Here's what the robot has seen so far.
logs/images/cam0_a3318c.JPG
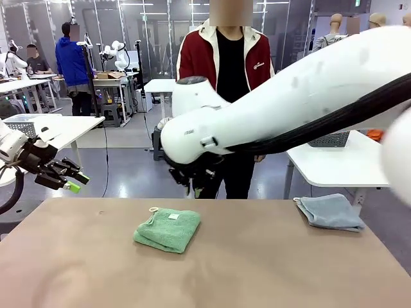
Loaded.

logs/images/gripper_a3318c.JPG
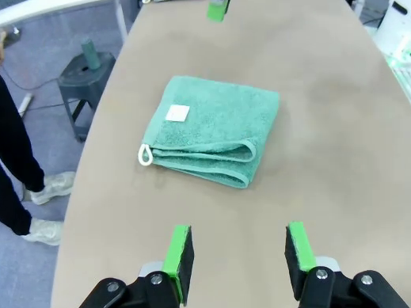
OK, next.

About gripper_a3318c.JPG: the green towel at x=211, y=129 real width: 0.178 metres
